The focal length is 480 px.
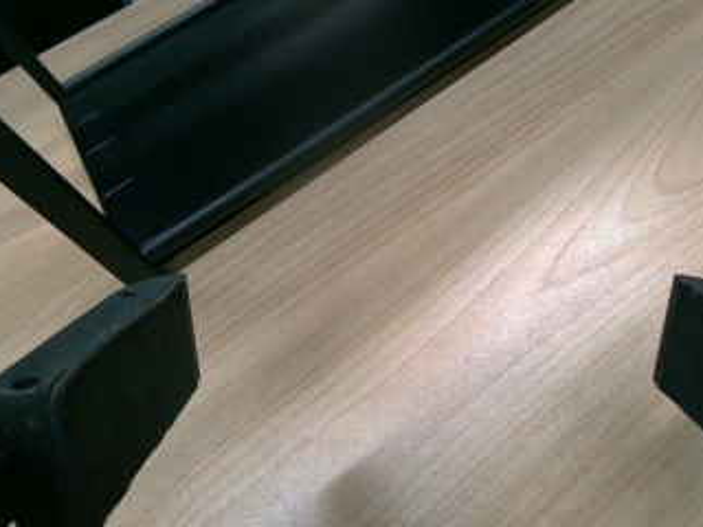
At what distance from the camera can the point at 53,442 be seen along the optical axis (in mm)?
64

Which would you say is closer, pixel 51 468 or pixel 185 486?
pixel 51 468

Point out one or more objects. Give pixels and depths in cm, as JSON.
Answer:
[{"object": "black shelf rack", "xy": [273, 121], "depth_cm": 26.3}]

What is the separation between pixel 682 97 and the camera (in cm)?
19.6

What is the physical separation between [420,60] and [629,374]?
191 mm

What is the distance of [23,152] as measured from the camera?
0.163m

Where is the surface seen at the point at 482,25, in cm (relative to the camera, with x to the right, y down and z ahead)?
(7.2, -13.1, 25.9)

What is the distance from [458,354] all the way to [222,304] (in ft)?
0.342

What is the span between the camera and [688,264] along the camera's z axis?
0.153 meters

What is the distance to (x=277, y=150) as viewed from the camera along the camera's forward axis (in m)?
0.246

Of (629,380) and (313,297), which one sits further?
(313,297)

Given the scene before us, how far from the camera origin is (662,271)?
0.504ft

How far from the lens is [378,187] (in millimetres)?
221

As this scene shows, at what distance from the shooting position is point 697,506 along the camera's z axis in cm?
11.5

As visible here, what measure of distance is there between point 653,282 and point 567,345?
1.46 inches

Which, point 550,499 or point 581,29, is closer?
point 550,499

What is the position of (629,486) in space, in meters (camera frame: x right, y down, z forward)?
(0.074, 0.059, 0.122)

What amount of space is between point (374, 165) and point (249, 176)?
2.46 inches
